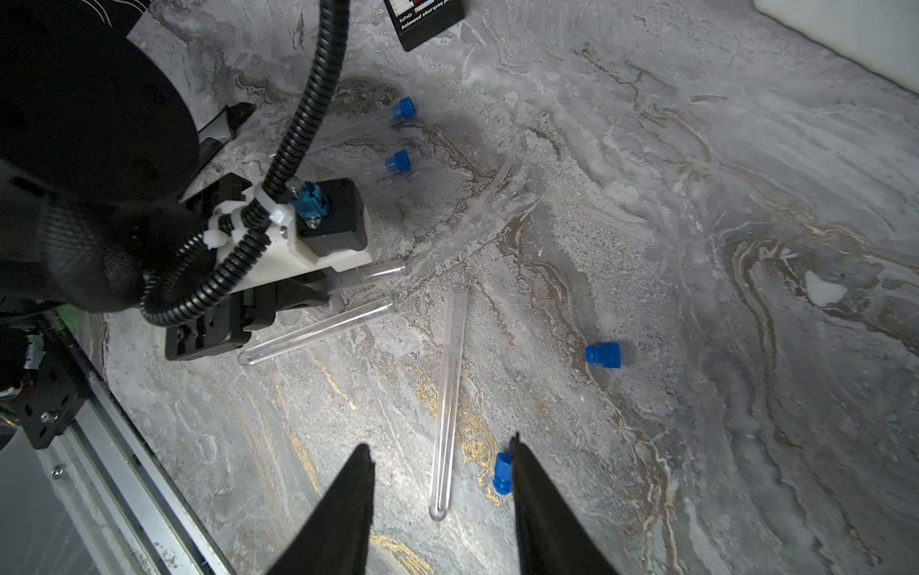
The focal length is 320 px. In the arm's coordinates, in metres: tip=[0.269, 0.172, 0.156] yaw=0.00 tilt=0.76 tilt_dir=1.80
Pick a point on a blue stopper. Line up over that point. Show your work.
Blue stopper: at (501, 473)
Spot straight below the gripper: (489, 413)
Error right in the image ≈ 0.009 m
Error up in the image ≈ -0.033 m
Image right, in the arm's axes = (cos(yaw), sin(yaw)) = (cos(0.00), sin(0.00)) = (1.000, 0.000)
Image up, in the arm's axes = (-sin(yaw), cos(yaw)) = (0.000, 1.000)
Move = error right · image right + error up · image up = 0.009 · (1.000, 0.000) + (-0.033) · (0.000, 1.000) = (0.009, -0.033) m
New position = tip + move = (0.269, 0.172) + (0.009, -0.033) = (0.278, 0.139) m
Distance to move = √(0.009² + (-0.033)²) = 0.034 m
Lined up already (within 0.02 m)? 0.034 ≥ 0.02, so no
